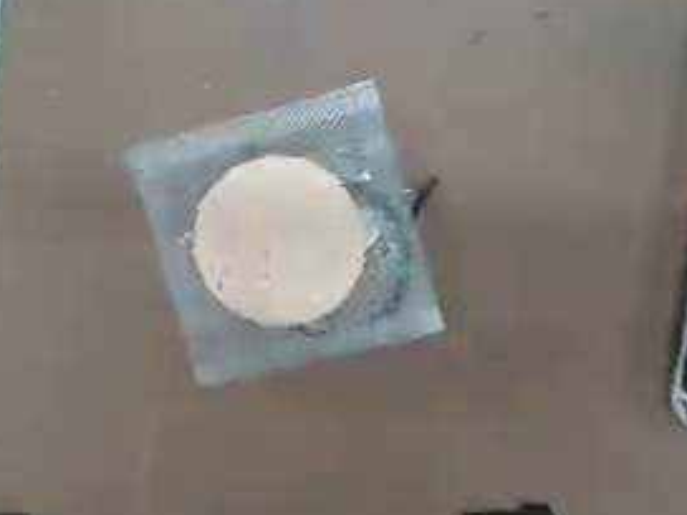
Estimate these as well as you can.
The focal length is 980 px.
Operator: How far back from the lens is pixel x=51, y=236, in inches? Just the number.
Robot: 24
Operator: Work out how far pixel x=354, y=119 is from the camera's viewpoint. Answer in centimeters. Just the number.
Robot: 46
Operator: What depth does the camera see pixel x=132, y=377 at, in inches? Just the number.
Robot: 24
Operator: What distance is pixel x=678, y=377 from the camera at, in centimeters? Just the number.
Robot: 61
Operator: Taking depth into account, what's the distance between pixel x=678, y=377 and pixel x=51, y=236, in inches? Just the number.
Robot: 16
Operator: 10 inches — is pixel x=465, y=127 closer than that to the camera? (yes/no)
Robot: no
